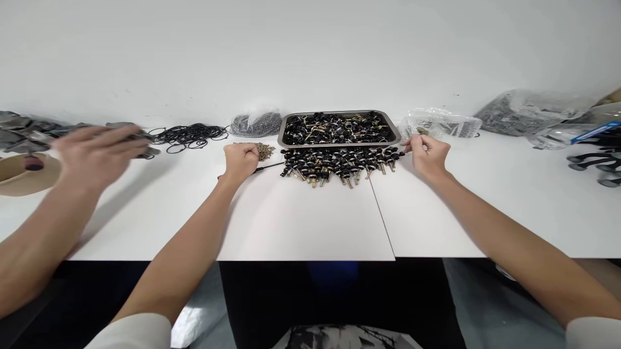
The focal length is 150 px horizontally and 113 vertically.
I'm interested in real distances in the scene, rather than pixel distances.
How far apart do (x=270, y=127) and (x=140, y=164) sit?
37.0 cm

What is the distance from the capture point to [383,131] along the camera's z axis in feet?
1.366

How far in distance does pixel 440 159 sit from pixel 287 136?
36.3cm

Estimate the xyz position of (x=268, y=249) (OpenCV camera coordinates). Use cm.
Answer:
(-6.8, 16.2, 25.6)

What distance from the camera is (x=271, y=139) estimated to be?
0.473 meters

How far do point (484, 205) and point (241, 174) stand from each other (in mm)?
431

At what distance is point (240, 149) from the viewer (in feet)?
0.909

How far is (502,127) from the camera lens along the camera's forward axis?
41.9 cm

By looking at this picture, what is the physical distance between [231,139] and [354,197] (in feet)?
1.403

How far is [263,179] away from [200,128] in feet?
1.163

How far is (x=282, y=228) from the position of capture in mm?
275

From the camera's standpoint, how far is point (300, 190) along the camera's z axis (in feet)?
1.104

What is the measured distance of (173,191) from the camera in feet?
1.315

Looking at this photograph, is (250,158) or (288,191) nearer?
(250,158)

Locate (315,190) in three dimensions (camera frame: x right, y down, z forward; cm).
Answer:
(1.2, 4.5, 33.5)

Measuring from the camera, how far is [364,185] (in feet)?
1.112

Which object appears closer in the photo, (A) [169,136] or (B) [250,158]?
(B) [250,158]

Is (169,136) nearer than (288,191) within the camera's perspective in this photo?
No

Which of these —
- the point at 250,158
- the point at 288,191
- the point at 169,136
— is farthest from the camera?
the point at 169,136

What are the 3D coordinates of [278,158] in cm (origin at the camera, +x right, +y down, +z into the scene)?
(-8.5, -5.5, 41.0)

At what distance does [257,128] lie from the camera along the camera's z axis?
1.393 ft

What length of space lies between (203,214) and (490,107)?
2.661 ft

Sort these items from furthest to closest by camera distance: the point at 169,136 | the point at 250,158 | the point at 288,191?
the point at 169,136 > the point at 288,191 > the point at 250,158
